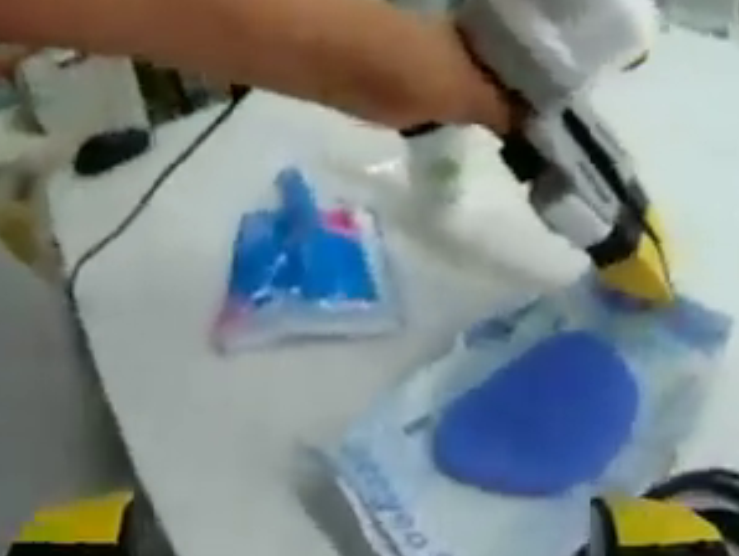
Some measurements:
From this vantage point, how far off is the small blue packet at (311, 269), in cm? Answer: Close to 30.0 cm.
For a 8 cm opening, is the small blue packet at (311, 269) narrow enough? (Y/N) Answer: N
